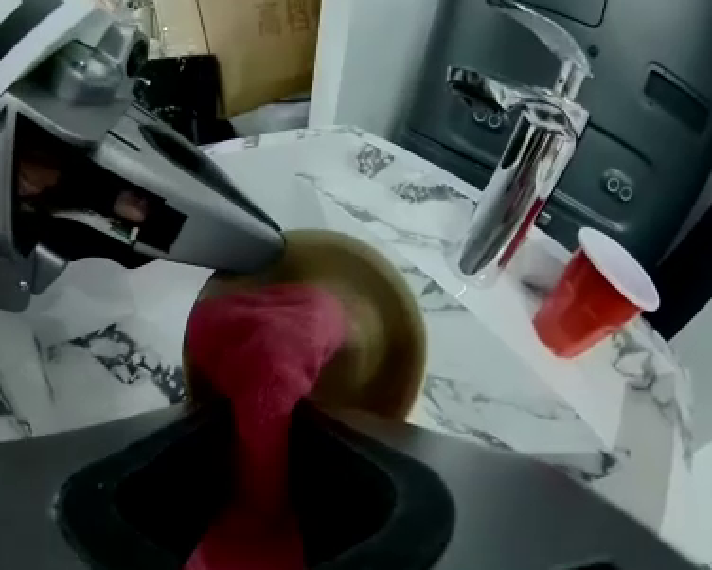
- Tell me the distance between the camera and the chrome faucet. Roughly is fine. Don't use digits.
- Nineteen centimetres
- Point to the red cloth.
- column 254, row 374
